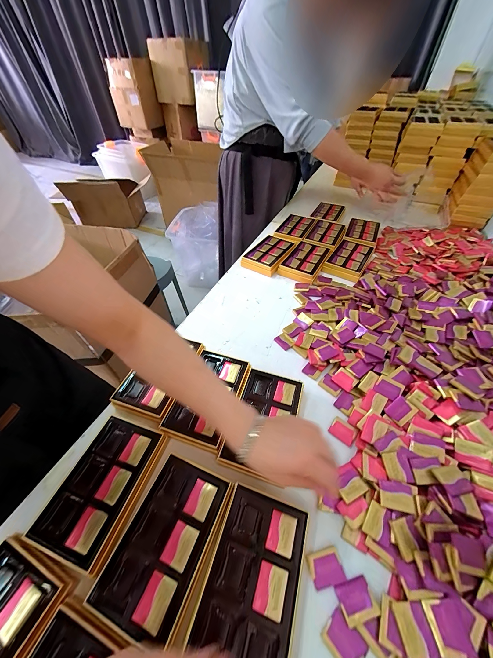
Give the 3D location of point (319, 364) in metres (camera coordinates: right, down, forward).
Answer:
(0.146, 0.071, 0.479)

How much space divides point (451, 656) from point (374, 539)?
97mm

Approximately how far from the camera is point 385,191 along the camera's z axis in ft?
2.619

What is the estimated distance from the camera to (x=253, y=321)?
0.588 metres

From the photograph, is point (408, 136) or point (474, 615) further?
point (408, 136)

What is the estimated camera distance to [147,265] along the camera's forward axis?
38.34 inches

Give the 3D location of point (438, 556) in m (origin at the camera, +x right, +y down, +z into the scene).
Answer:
(0.218, 0.257, 0.271)

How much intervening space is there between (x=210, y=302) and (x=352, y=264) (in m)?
0.432

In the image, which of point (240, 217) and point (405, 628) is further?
point (240, 217)

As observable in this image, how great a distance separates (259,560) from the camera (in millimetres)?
281

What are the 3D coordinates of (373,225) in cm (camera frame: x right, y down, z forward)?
(44.9, -36.5, 84.7)

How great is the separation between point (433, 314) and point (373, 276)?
0.179 meters

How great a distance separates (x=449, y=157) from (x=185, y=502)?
1.306 m

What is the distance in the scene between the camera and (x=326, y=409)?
43.0 cm

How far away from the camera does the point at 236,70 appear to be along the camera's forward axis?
81.4cm

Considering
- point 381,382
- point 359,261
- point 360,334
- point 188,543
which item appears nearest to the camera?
point 188,543

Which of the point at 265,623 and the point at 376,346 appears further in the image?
the point at 376,346

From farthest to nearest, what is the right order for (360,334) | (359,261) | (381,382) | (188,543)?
(359,261) → (360,334) → (381,382) → (188,543)

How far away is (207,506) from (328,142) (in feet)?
3.401

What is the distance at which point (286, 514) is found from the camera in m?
0.309

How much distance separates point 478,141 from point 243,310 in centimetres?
99.3

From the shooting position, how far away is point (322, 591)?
11.03 inches

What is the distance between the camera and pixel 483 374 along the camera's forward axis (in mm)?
402
